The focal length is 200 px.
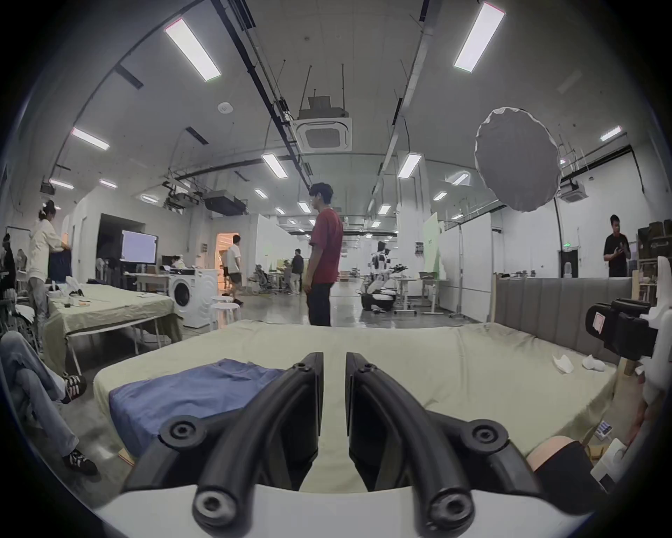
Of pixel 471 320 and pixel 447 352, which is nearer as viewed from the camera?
pixel 447 352

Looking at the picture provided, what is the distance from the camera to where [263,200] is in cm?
860.6

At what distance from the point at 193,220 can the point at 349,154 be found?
21.686 ft

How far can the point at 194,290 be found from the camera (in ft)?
7.341

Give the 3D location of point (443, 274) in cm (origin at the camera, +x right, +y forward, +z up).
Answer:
(219.6, 369.5, -8.6)

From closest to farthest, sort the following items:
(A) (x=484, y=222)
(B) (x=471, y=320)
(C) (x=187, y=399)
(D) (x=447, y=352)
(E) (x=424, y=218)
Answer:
(C) (x=187, y=399), (D) (x=447, y=352), (A) (x=484, y=222), (B) (x=471, y=320), (E) (x=424, y=218)

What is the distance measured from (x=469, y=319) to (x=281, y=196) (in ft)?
28.194

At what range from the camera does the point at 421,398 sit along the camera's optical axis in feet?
1.531

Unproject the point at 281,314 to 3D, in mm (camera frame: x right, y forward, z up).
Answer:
(-1146, 4027, -938)

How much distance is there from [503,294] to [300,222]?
325.67 inches

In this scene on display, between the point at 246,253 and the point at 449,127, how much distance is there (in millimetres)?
8346

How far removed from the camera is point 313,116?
2644 millimetres

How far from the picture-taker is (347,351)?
884 mm

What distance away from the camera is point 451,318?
329.6cm

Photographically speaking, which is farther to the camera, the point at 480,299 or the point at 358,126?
the point at 358,126

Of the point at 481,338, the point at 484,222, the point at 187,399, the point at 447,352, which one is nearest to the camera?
the point at 187,399

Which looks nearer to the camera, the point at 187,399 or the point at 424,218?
the point at 187,399

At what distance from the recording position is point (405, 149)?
19.784 feet

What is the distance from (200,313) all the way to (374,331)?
7.859 ft

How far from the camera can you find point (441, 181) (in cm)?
730.7

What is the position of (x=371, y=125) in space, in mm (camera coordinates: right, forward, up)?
(1065, 4935, 4365)

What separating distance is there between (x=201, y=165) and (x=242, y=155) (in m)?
2.021

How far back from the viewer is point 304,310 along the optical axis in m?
4.563
